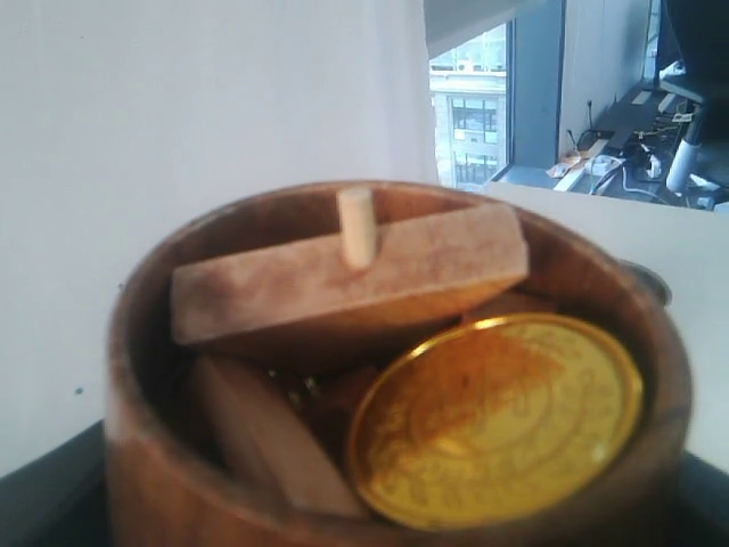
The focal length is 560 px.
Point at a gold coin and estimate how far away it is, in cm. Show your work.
Location: (496, 423)
Edges: (347, 465), (641, 377)
Apparent size = sqrt((641 - 347)**2 + (465 - 377)**2) = 307 px
Real size ~ 4.2 cm
Depth = focal length * real size / apparent size = 560 * 4.2 / 307 = 7.7 cm
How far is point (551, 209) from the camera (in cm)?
82.0
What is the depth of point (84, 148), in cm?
41.5
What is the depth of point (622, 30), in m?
2.65
